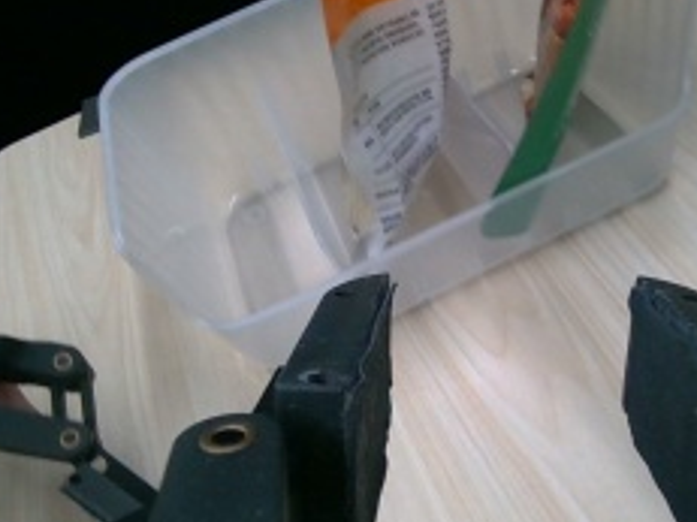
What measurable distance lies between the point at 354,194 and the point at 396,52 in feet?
0.19

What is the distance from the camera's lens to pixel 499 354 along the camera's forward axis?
269 millimetres

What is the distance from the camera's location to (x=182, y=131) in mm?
349

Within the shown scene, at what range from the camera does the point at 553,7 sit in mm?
254

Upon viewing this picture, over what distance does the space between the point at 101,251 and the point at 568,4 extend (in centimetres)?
29.0

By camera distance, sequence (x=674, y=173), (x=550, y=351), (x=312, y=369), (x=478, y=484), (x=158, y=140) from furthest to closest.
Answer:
1. (x=158, y=140)
2. (x=674, y=173)
3. (x=550, y=351)
4. (x=478, y=484)
5. (x=312, y=369)

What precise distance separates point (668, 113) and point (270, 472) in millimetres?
247

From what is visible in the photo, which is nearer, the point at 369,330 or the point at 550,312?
the point at 369,330

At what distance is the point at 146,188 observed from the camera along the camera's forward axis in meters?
0.30

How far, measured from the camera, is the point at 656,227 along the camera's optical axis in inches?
11.06

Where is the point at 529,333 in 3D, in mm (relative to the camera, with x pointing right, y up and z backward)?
(77, -31, -270)

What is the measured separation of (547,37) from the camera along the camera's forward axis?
0.839ft

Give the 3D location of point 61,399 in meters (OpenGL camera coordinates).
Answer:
(-0.083, -0.041, -0.205)

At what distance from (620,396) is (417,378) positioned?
0.08 m

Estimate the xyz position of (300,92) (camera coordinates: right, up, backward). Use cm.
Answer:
(-2.4, 8.9, -35.6)

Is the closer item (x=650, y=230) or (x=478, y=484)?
(x=478, y=484)

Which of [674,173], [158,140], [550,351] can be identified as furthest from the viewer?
[158,140]

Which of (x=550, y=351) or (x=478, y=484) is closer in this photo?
(x=478, y=484)

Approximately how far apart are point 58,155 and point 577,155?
35.0 cm

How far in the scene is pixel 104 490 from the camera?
18.8cm

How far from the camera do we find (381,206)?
0.26m

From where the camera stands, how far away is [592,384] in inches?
9.68

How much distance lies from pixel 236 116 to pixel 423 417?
18.9cm
